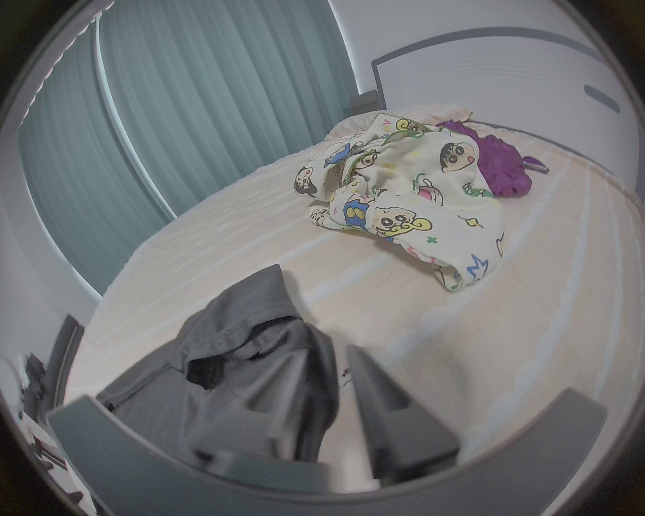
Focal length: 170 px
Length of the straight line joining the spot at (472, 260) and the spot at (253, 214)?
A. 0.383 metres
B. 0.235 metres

A.

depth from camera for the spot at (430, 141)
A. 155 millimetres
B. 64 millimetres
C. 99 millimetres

A.

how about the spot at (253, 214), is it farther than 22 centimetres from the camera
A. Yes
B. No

A.

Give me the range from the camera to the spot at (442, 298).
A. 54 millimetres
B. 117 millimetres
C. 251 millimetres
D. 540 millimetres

B.

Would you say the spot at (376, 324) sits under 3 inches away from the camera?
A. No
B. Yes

A.

